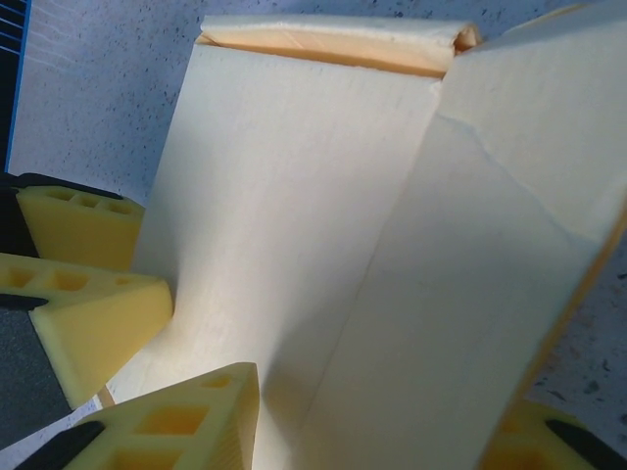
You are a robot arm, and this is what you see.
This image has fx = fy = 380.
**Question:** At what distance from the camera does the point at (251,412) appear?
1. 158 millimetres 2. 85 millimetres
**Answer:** 2

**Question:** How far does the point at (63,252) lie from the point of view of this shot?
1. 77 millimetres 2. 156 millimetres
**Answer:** 2

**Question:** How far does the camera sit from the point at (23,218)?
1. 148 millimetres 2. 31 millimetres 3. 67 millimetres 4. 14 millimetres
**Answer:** 1

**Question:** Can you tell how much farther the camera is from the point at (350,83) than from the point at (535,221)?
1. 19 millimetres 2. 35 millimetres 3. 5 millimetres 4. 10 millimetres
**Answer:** 2

